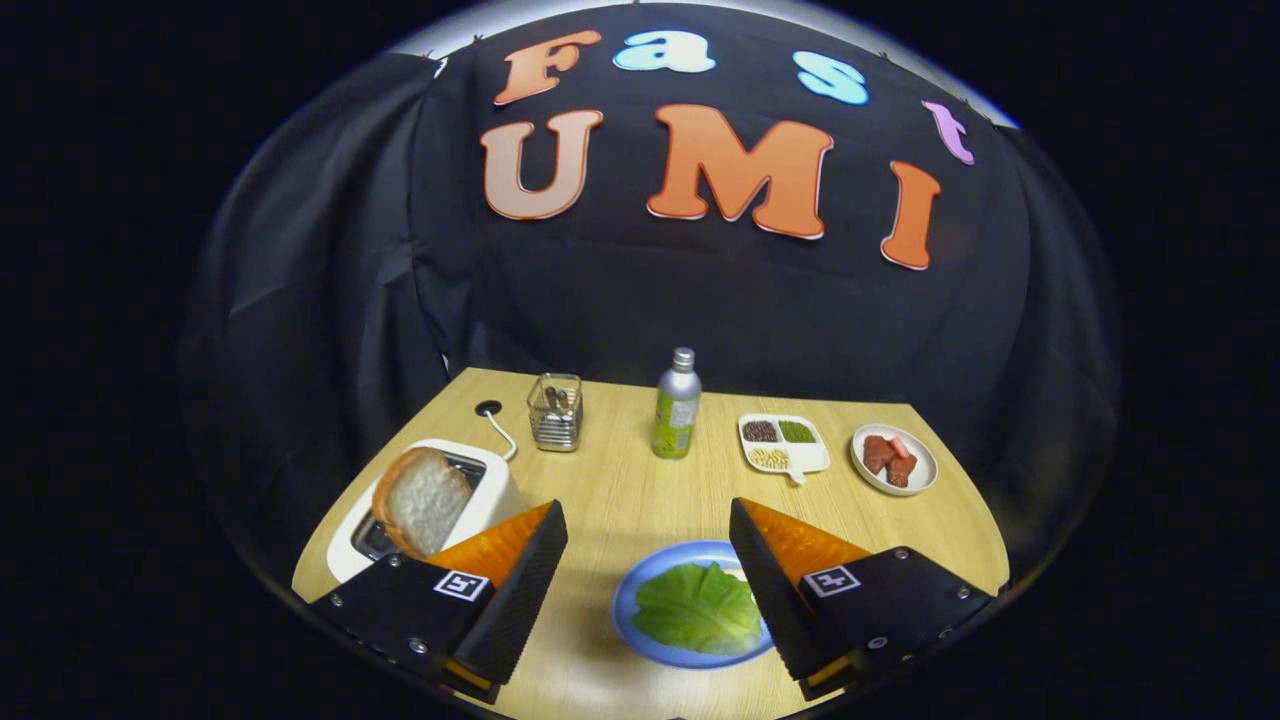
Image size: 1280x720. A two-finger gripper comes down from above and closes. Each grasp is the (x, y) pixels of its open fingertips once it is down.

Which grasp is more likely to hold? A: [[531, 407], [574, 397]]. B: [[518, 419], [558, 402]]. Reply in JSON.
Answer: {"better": "B", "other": "off_balance"}

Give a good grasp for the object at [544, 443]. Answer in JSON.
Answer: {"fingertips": [[525, 402], [581, 404]]}

